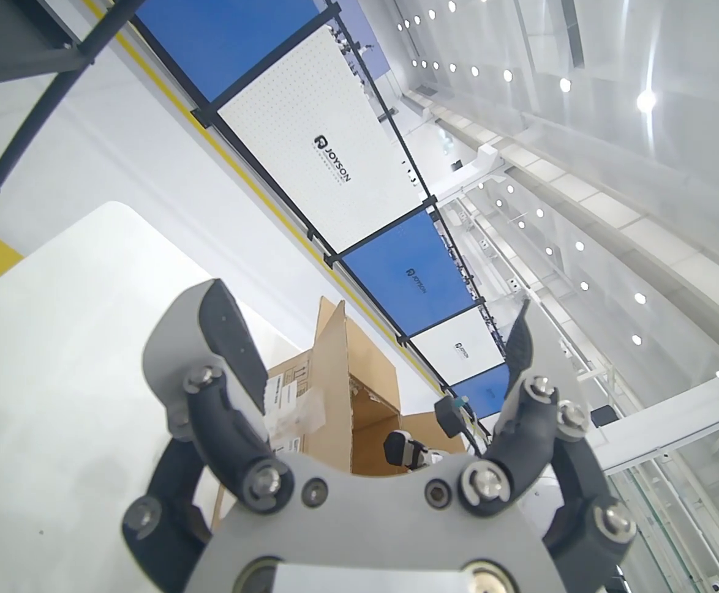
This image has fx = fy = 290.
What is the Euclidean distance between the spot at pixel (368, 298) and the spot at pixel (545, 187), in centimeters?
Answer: 539.1 cm
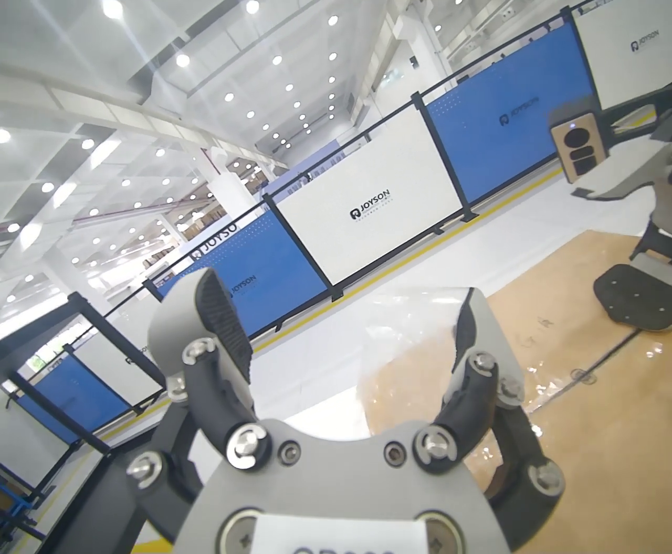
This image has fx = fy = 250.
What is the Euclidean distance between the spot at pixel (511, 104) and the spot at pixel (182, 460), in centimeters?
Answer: 295.0 cm
